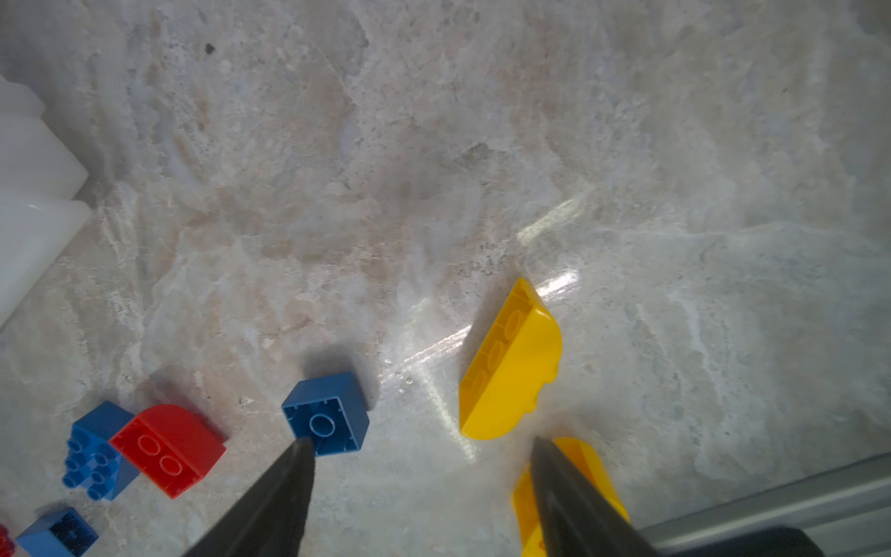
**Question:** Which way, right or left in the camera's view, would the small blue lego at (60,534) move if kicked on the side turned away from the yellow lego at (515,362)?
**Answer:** right

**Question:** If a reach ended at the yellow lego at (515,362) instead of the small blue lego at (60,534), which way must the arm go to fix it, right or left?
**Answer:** left

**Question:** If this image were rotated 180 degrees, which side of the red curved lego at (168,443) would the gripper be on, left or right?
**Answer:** left

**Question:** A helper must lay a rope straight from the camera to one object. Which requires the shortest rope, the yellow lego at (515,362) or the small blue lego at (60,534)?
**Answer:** the yellow lego

